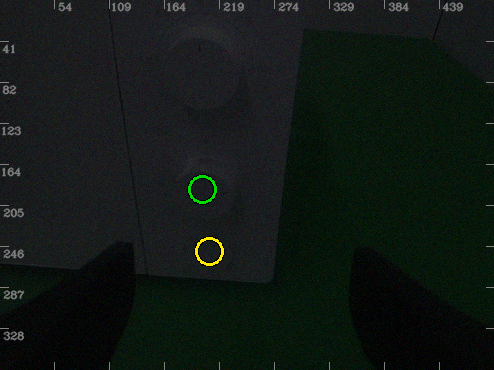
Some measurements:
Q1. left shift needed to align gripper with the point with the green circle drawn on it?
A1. yes

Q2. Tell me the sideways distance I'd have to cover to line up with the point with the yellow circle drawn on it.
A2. left 23 millimetres

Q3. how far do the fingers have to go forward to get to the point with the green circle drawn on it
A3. approx. 99 millimetres

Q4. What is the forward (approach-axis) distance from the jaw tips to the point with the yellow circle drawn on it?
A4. approx. 126 millimetres

